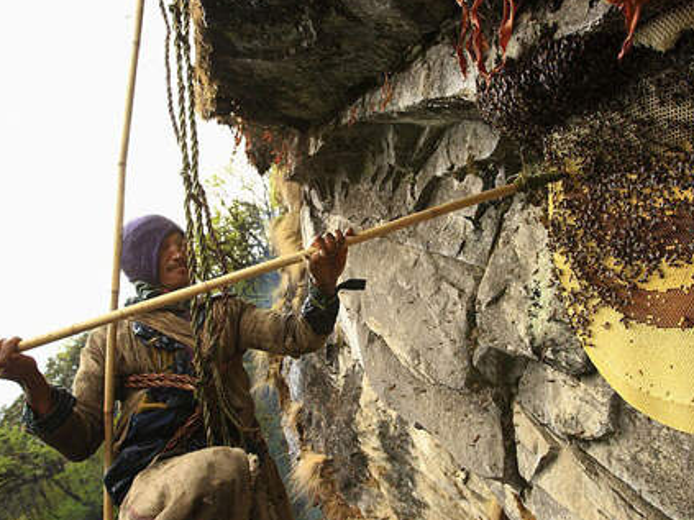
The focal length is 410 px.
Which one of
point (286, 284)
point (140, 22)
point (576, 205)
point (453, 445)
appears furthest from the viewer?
point (286, 284)

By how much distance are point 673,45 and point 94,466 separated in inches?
458

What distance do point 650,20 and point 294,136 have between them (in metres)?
3.52

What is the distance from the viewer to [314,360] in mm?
6763

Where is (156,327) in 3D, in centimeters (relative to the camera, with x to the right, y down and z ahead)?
(-122, 44, 282)

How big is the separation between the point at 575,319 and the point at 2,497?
10289mm

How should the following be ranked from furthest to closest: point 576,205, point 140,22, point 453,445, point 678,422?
point 453,445, point 140,22, point 576,205, point 678,422

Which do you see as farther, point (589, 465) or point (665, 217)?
point (589, 465)

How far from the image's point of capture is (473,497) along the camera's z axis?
4185 millimetres

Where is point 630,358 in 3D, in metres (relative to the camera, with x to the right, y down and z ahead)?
(1.21, 0.42, 1.64)

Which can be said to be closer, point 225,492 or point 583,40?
point 583,40

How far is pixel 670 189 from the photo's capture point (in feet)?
4.95

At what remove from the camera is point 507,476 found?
3.09m

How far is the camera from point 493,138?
106 inches

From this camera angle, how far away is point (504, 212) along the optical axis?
2.81 metres

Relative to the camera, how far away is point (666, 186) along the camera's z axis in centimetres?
152

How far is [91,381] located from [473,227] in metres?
2.77

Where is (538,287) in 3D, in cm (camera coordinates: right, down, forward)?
(117, 17, 242)

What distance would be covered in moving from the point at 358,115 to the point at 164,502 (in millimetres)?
2902

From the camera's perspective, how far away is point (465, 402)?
3358 mm

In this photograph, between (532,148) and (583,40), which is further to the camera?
(532,148)

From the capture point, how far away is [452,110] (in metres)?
2.67

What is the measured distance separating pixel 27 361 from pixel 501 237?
9.33 ft
